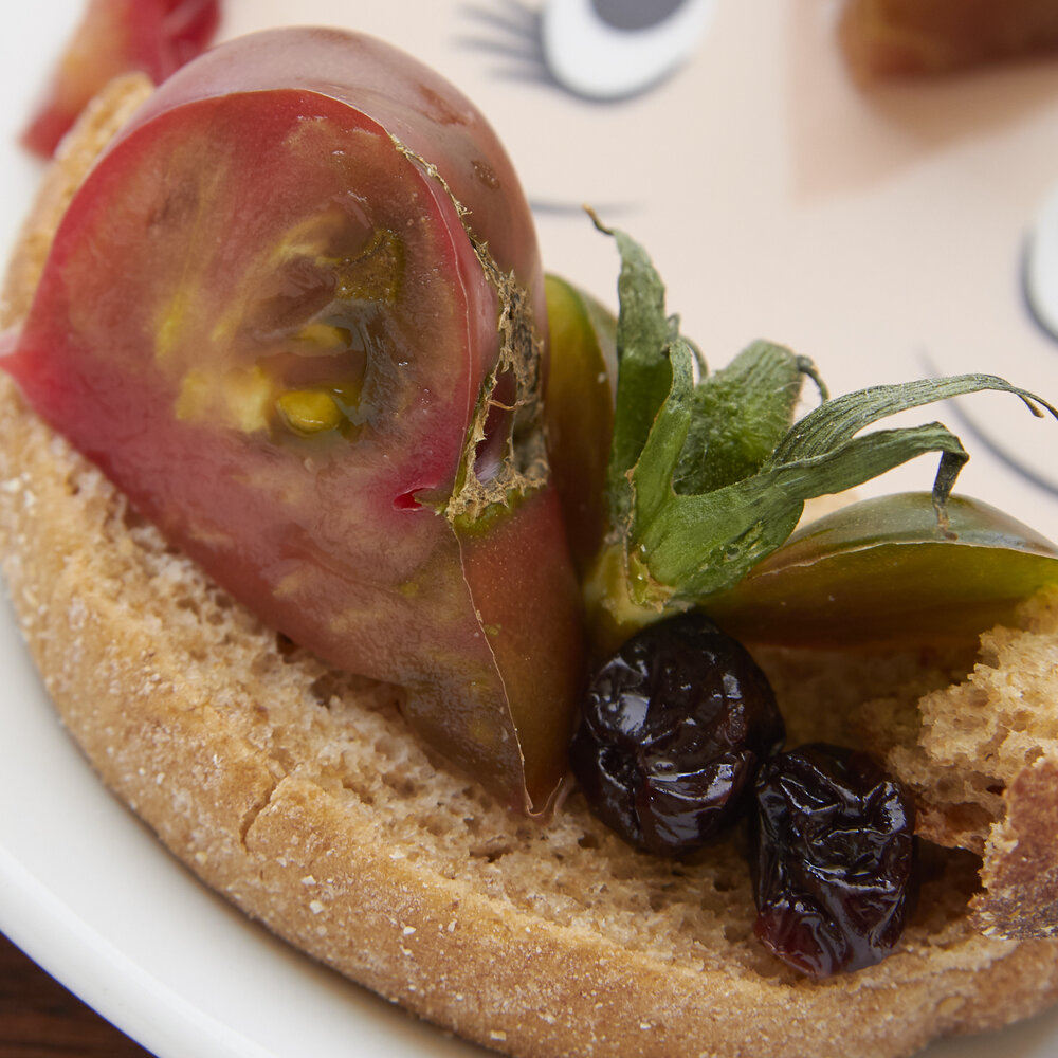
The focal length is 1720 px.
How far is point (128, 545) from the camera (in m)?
0.106
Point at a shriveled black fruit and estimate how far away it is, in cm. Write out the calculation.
Position in the image: (674, 735)
Opposite edges: (636, 845), (712, 623)
Apparent size = √((712 - 636)² + (845 - 623)²) = 235 px
True size ≈ 1.3 cm
Depth = focal length × true size / apparent size = 1720 × 1.3 / 235 = 9.5 cm
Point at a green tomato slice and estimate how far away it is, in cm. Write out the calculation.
Position in the image: (580, 411)
Opposite edges: (573, 286), (584, 571)
Apparent size = √((584 - 573)² + (571 - 286)²) = 285 px
True size ≈ 1.8 cm
Depth = focal length × true size / apparent size = 1720 × 1.8 / 285 = 10.9 cm
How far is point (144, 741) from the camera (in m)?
0.101
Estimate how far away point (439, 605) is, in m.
0.097
